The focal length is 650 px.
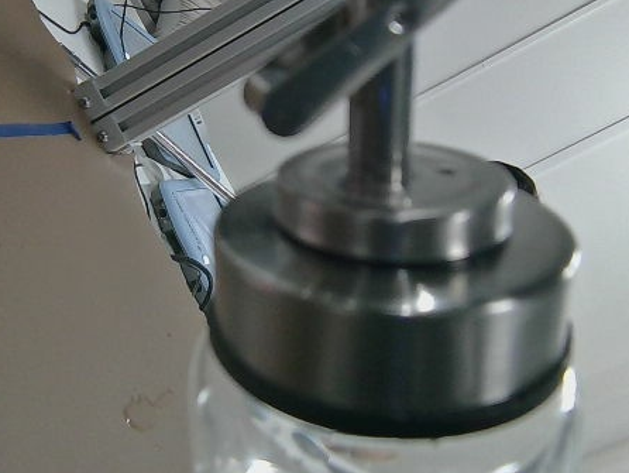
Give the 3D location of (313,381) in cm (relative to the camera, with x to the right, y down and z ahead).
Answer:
(0.0, 4.5, 20.7)

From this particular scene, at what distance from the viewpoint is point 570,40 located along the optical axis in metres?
2.29

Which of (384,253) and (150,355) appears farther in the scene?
(150,355)

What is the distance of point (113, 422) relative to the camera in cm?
40.6

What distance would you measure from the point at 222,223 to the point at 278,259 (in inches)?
1.62

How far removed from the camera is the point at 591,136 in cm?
235.2

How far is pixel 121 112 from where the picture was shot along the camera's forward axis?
1.792 feet

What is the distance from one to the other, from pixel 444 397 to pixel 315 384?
0.04m

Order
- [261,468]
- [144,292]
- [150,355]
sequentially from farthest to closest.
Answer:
[144,292]
[150,355]
[261,468]

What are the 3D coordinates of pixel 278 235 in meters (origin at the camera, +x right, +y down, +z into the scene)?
(-0.013, -0.001, 0.233)

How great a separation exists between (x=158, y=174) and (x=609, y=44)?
195.5 cm

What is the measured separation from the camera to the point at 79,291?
17.12 inches

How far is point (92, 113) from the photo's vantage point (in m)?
0.55

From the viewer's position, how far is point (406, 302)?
0.20 metres

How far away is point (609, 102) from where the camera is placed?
2.32 meters

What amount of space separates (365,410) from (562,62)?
2.37 meters

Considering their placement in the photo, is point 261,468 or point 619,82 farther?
point 619,82

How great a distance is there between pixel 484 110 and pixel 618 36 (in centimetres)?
52.1

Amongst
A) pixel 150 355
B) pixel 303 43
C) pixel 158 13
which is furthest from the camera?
pixel 158 13

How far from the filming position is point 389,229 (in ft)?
0.69

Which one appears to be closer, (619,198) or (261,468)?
(261,468)

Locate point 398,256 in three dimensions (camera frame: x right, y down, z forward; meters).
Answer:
(0.027, 0.006, 0.211)

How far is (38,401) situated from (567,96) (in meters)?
2.32
